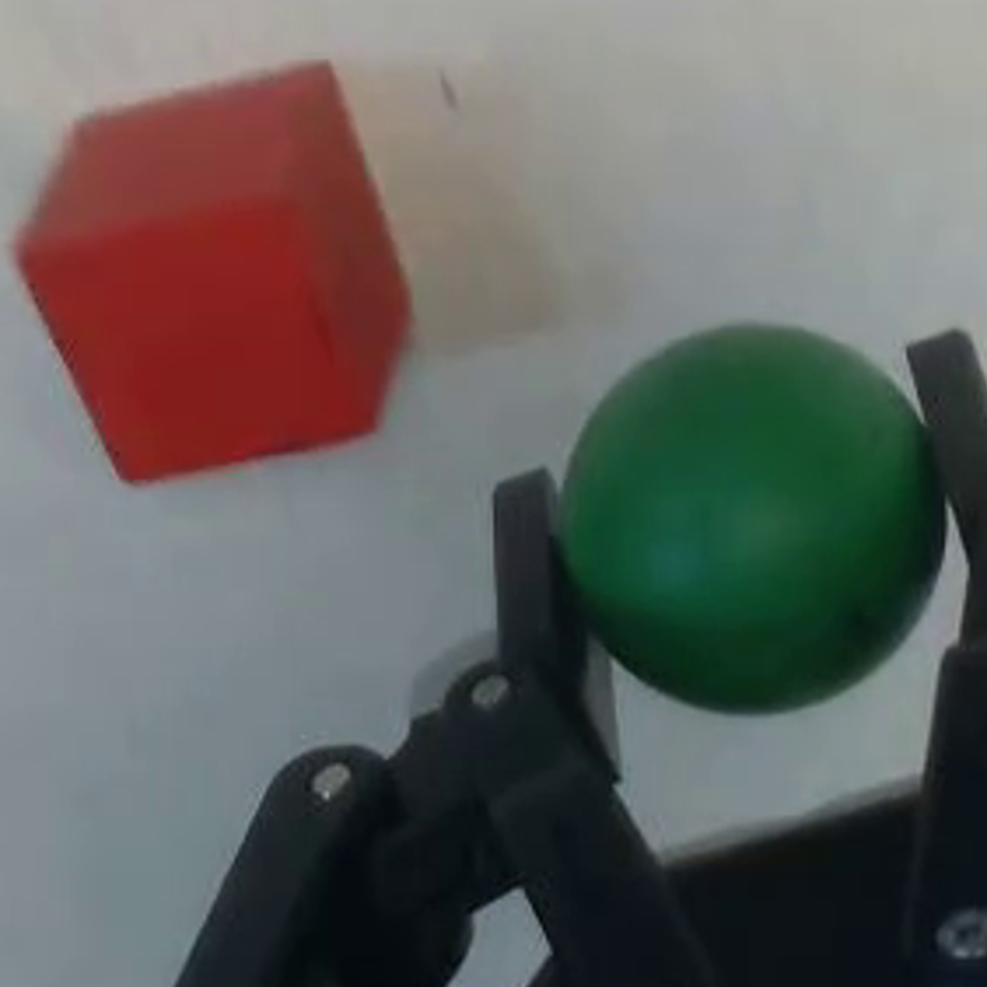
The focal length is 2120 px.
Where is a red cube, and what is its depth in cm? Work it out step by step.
Pixel: (218, 274)
Edge pixels: (165, 99), (262, 457)
Size in the image = √((262 - 165)² + (457 - 99)²) = 371 px
Real size ≈ 6.6 cm
Distance from the camera = focal length · real size / size in the image = 2120 · 6.6 / 371 = 37.7 cm
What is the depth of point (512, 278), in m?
0.40
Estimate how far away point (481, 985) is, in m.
0.54
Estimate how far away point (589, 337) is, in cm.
41.0
